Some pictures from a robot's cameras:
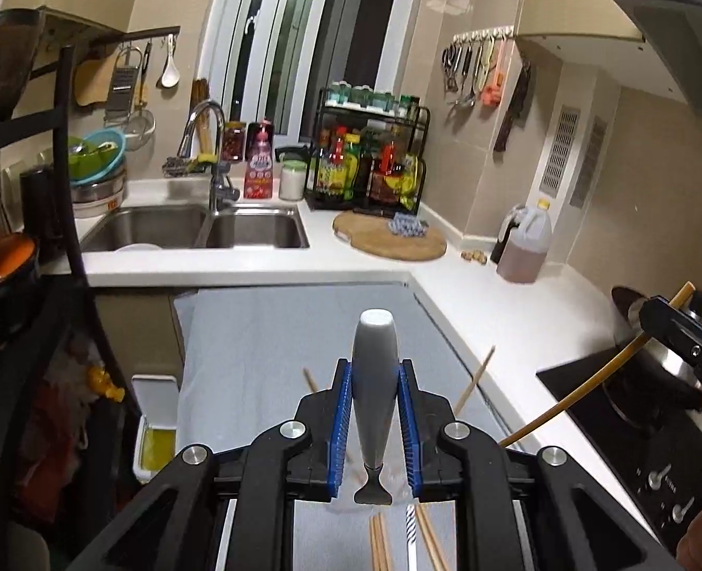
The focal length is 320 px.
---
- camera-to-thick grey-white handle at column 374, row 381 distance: 0.107 m
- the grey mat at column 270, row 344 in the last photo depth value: 0.567 m
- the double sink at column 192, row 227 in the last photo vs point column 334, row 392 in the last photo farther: the double sink at column 192, row 227 in the last photo
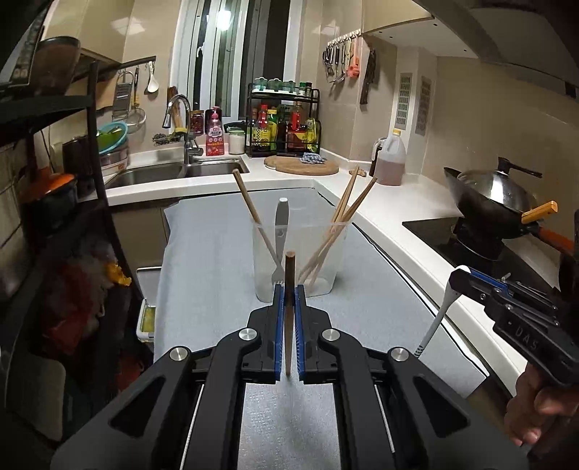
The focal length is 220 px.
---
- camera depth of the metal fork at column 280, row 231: 0.303 m
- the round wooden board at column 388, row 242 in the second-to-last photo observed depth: 0.883 m
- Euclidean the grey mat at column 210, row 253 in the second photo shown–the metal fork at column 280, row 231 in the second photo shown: 0.242 m
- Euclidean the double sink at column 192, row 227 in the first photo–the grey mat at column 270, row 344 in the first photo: 0.671 m
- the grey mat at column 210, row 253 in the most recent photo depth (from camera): 0.474 m
